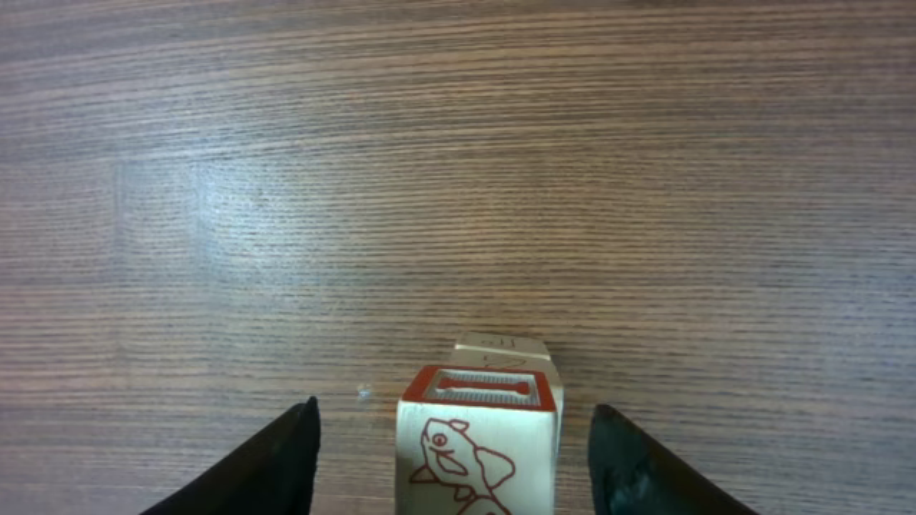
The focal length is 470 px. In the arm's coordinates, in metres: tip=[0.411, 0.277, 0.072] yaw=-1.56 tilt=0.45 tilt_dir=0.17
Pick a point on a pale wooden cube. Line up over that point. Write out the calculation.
Pale wooden cube: at (475, 441)
Going straight down, the gripper lands at: (452, 426)
Gap right in the image ≈ 0.005 m
Gap up in the image ≈ 0.000 m
Image right, in the arm's axes = (cos(yaw), sin(yaw)) = (cos(-1.56), sin(-1.56)) = (0.011, -1.000)
Image up, in the arm's axes = (-sin(yaw), cos(yaw)) = (1.000, 0.011)
Move = gap right × image right + gap up × image up = 0.005 × (0.011, -1.000) + 0.000 × (1.000, 0.011) = (0.000, -0.005) m
Target = tip + move = (0.411, 0.277) + (0.000, -0.005) = (0.411, 0.272) m
Distance to move = √(0.000² + (-0.005)²) = 0.005 m
Already lined up (within 0.02 m)? 0.005 < 0.02, so yes
